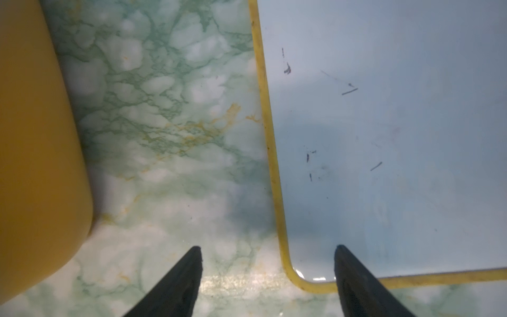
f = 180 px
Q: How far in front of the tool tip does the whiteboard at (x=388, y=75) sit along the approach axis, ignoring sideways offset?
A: ~5.4 cm
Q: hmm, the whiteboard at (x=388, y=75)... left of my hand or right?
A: right
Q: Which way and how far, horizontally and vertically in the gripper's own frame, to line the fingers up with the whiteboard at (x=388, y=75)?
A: right by 7.5 cm, then up by 8.0 cm
